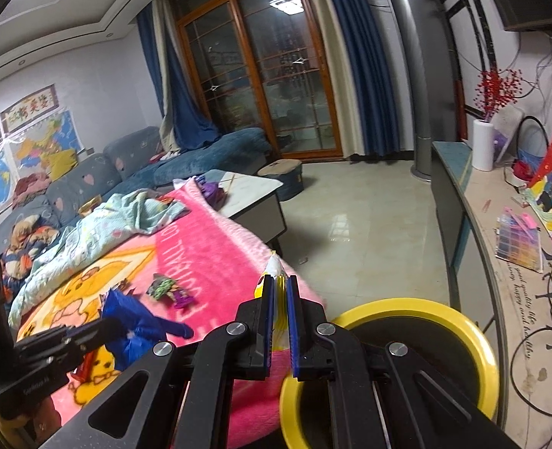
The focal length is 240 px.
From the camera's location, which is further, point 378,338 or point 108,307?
point 378,338

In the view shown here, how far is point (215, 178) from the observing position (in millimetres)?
1307

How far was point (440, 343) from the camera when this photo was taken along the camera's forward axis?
246 mm

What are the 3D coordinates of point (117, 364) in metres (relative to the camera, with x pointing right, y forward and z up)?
(-0.130, 0.133, -0.114)

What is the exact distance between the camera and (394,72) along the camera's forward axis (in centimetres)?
146.8

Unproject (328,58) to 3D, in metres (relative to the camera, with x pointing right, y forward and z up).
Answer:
(0.427, 1.536, 1.359)

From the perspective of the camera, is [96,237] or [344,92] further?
[344,92]

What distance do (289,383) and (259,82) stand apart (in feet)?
8.54

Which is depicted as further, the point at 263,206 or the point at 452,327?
the point at 263,206

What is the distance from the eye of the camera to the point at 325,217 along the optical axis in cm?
146.9

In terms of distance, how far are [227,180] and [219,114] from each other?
1887 mm

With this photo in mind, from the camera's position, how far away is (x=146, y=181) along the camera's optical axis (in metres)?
2.11

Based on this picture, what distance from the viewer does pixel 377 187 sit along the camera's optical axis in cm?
162.0

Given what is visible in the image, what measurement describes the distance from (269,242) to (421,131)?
1.36 m

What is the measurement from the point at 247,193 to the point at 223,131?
83.75 inches

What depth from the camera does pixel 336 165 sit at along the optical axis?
7.041ft

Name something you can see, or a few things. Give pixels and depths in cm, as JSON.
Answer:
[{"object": "blue bag", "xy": [136, 322], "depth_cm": 13.9}, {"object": "TV cabinet", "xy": [468, 211], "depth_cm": 51.3}, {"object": "low table", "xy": [251, 191], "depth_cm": 100.1}, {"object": "bin", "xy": [415, 310], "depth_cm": 26.7}]

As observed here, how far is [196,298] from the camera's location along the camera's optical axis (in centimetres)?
33.6
